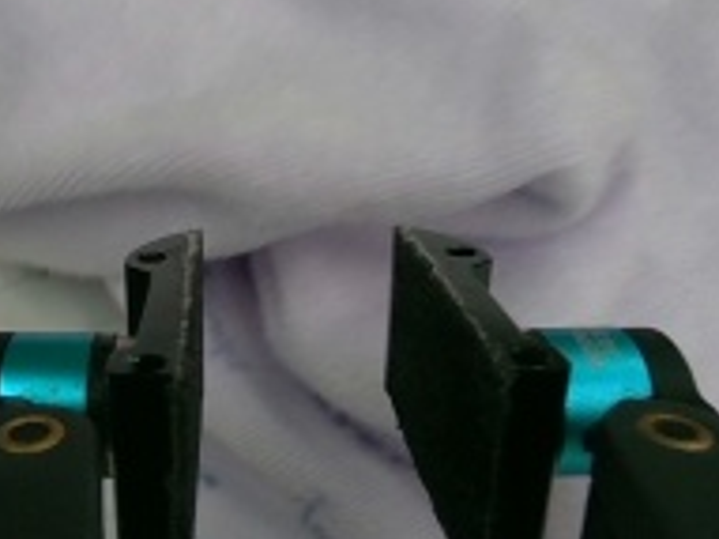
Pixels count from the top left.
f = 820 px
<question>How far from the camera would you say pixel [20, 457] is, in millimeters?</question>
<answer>63 millimeters</answer>
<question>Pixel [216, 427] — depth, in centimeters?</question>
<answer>15.3 centimeters</answer>
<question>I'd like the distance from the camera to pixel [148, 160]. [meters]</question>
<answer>0.146 meters</answer>
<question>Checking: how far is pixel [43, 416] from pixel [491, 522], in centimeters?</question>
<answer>4.2 centimeters</answer>
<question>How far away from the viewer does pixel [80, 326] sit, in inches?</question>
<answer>6.5 inches</answer>
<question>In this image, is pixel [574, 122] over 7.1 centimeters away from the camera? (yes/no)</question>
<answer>yes</answer>
